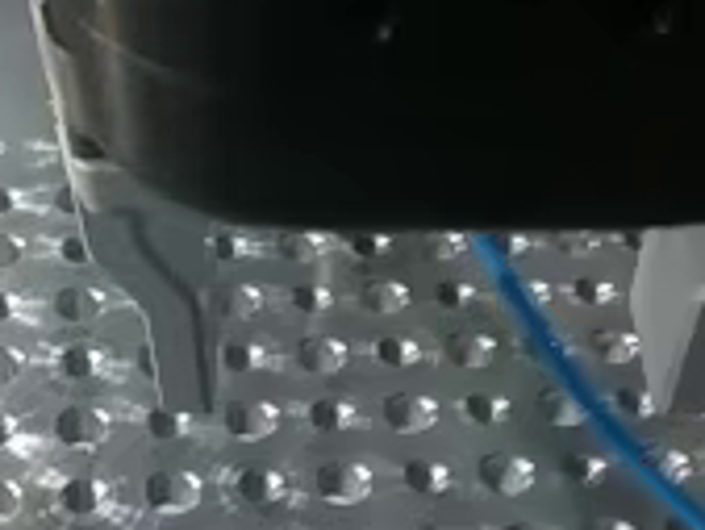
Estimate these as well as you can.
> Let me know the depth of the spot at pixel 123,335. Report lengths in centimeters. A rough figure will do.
That's 23 centimeters.
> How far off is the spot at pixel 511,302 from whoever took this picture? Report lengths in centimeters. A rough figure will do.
It's roughly 24 centimeters from the lens.
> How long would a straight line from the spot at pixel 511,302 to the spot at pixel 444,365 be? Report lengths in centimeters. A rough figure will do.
Close to 2 centimeters.
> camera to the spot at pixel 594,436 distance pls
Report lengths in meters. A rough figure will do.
It's roughly 0.22 meters from the lens.
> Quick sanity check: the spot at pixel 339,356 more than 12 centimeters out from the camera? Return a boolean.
true
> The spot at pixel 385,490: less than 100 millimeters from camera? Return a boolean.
false
